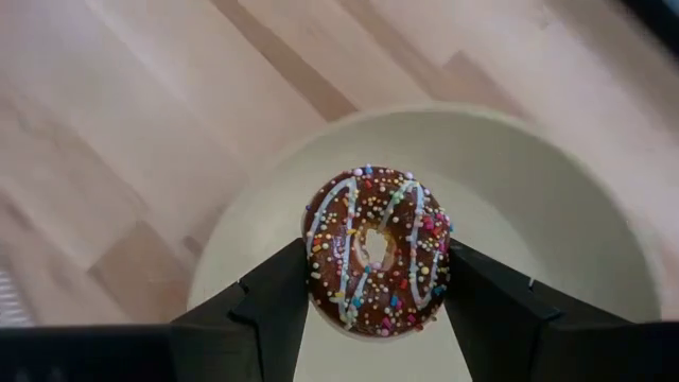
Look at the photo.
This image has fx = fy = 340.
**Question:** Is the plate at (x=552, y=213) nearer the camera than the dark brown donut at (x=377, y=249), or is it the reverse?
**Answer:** The dark brown donut is closer to the camera.

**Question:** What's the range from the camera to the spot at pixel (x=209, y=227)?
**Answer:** The camera is 15.6 centimeters from the spot at pixel (x=209, y=227).

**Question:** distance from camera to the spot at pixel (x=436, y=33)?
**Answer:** The camera is 15.2 centimeters from the spot at pixel (x=436, y=33).

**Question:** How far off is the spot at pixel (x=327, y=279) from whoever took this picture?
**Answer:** Close to 8.5 centimeters.

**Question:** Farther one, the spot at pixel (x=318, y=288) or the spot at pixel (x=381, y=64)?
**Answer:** The spot at pixel (x=381, y=64) is farther.

